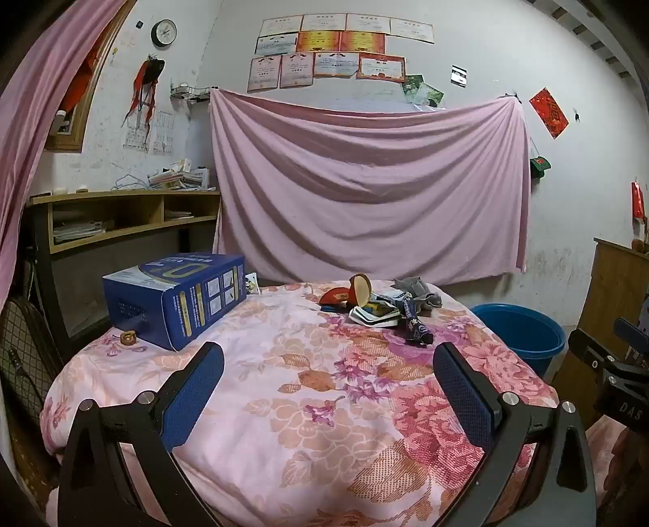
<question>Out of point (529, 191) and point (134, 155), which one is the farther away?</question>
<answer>Probably point (529, 191).</answer>
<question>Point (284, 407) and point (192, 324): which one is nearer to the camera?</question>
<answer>Point (284, 407), by the look of it.</answer>
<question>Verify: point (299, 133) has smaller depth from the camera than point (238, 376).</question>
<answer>no</answer>
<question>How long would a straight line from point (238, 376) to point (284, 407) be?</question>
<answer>It's about 6.0 centimetres.</answer>
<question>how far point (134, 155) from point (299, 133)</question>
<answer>86.4 centimetres or so.</answer>
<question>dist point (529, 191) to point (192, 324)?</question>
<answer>161.2 centimetres</answer>
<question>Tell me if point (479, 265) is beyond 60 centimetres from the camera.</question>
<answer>yes</answer>
